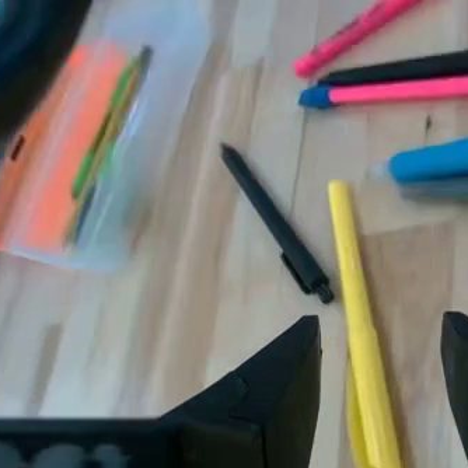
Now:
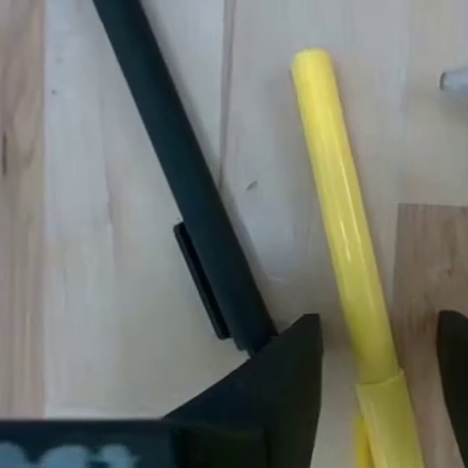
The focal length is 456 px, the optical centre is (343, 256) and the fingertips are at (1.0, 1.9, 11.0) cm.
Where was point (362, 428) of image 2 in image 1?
[351, 374]
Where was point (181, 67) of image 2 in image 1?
[279, 199]
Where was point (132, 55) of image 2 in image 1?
[258, 199]
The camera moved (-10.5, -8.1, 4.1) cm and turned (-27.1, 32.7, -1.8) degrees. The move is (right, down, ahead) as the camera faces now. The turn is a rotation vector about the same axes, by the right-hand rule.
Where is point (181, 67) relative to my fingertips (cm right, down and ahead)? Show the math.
Match in image 1: (279, 199)
Lens distortion: small
Corrected for the turn = (279, 199) rotated by (27.1, -32.7, 1.8) degrees = (-113, -145)
Disparity in x = -113 - 181 = -294 px
Pixels from centre = -113 - 343 = -456 px
Depth = (focal length * move right - pixels from centre * move ahead) / disparity = (456 * (-10.5) - (-456) * 4.1) / (-294) = (-4788 - (-1869.6)) / (-294) = -2918.4 / (-294) = 9.9 cm
Right of the camera = (x - centre x) * depth / focal length = (181 - 343) * 9.9 / 456 = -3.5 cm
Down from the camera = (y - centre y) * depth / focal length = (67 - 256) * 9.9 / 456 = -4.1 cm
Offset = (right, down, depth) - fingertips = (-3.5, -4.1, 9.9) - (1.0, 1.9, 11.0) = (-4.5, -6.0, -1.1) cm
Would the fingertips close on that exact spot? no
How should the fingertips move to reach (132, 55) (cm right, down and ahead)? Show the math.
Match in image 1: (258, 199)
Lens distortion: small
Corrected for the turn = (258, 199) rotated by (27.1, -32.7, 1.8) degrees = (-162, -158)
Disparity in x = -162 - 132 = -294 px
Pixels from centre = -162 - 343 = -505 px
Depth = (focal length * move right - pixels from centre * move ahead) / disparity = (456 * (-10.5) - (-505) * 4.1) / (-294) = (-4788 - (-2070.5)) / (-294) = -2717.5 / (-294) = 9.2 cm
Right of the camera = (x - centre x) * depth / focal length = (132 - 343) * 9.2 / 456 = -4.3 cm
Down from the camera = (y - centre y) * depth / focal length = (55 - 256) * 9.2 / 456 = -4.1 cm
Offset = (right, down, depth) - fingertips = (-4.3, -4.1, 9.2) - (1.0, 1.9, 11.0) = (-5.3, -6.0, -1.8) cm
Would the fingertips close on that exact spot? no
